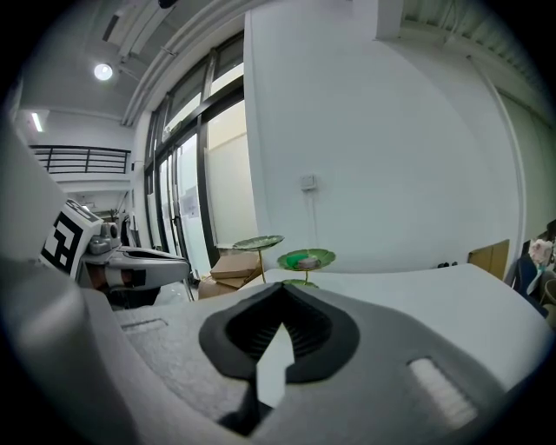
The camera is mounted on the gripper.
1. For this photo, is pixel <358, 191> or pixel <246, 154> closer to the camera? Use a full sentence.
Between pixel <358, 191> and pixel <246, 154>, the one more in the foreground is pixel <358, 191>.
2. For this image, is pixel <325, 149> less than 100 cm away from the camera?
Yes.
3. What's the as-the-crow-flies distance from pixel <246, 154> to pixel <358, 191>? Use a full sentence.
distance from pixel <246, 154> to pixel <358, 191> is roughly 108.5 cm
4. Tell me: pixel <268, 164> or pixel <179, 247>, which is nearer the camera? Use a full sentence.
Of the two, pixel <268, 164> and pixel <179, 247>, the one nearest the camera is pixel <268, 164>.
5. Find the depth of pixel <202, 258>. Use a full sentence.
From the viewpoint of this photo, pixel <202, 258> is 165.3 cm away.
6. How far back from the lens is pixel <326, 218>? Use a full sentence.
From the lens, pixel <326, 218> is about 71.8 cm away.
